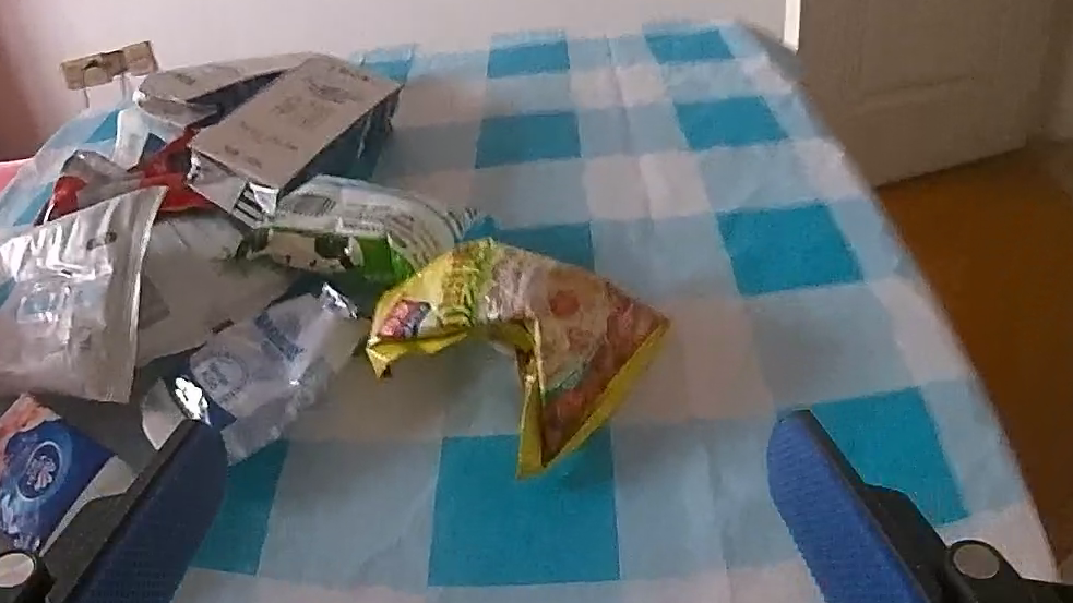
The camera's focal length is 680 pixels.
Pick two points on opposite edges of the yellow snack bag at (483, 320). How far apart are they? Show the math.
True size: about 8.6 cm
Endpoints: (411, 271), (615, 410)
Size in the image = sqrt((615 - 411)^2 + (410 - 271)^2) = 247 px
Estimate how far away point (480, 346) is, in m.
0.256
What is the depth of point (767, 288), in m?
0.259
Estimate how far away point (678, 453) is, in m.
0.207
